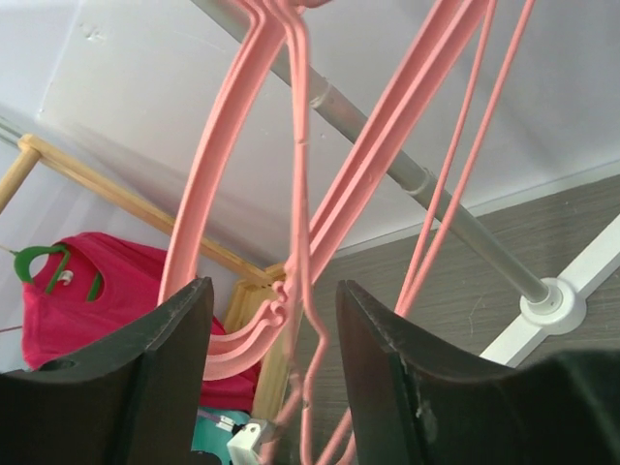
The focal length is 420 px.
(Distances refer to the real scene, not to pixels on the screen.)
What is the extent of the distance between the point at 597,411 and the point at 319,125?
23.28 inches

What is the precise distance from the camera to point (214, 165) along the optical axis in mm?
216

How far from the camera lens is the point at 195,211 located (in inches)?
8.53

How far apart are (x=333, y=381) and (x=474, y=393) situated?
26.43 inches

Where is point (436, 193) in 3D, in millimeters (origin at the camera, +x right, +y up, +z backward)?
(106, 33, -362)

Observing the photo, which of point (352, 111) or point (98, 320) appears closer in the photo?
point (352, 111)

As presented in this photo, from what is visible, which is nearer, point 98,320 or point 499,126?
point 499,126

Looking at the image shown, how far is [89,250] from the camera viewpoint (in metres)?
0.740

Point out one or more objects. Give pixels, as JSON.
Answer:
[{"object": "pink hangers", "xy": [205, 194]}]

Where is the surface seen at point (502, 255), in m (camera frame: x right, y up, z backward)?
(0.183, -0.022, -0.413)

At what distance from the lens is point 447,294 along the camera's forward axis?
1.982 feet

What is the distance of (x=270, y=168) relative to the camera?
70.3 cm

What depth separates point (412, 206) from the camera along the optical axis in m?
0.695

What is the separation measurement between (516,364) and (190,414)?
1.517 ft

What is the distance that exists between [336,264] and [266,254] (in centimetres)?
19.6

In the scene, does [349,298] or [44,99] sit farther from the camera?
[44,99]

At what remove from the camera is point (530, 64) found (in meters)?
0.461

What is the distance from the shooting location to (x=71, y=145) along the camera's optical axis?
0.785 meters
